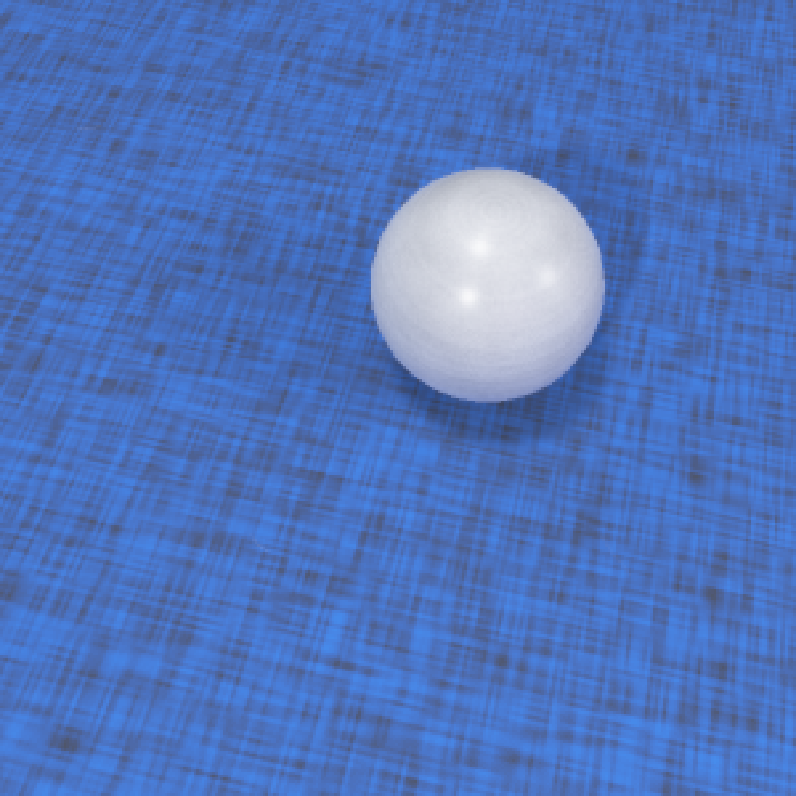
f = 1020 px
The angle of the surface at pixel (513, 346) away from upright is 25 degrees.
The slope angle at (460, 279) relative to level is 37 degrees.
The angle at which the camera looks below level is 60 degrees.
